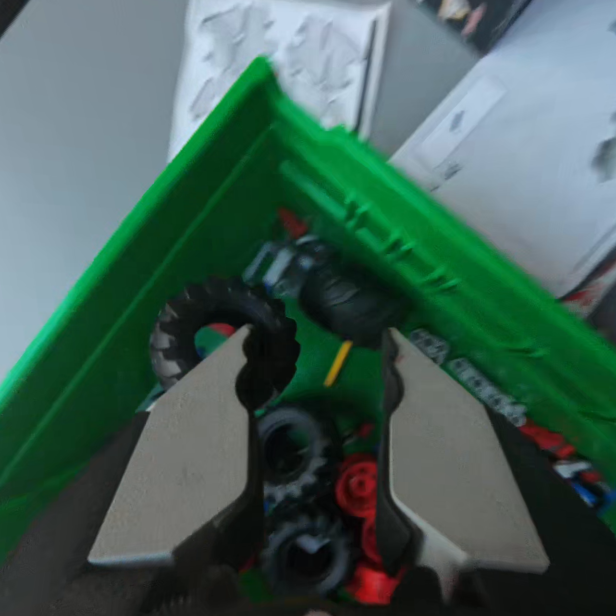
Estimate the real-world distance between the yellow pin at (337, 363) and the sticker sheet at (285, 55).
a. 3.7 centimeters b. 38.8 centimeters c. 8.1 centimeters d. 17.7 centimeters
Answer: d
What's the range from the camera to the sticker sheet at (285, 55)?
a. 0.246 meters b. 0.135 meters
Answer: a
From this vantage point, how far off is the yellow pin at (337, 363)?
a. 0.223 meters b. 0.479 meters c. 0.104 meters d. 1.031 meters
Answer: a
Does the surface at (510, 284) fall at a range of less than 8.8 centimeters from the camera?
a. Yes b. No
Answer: b
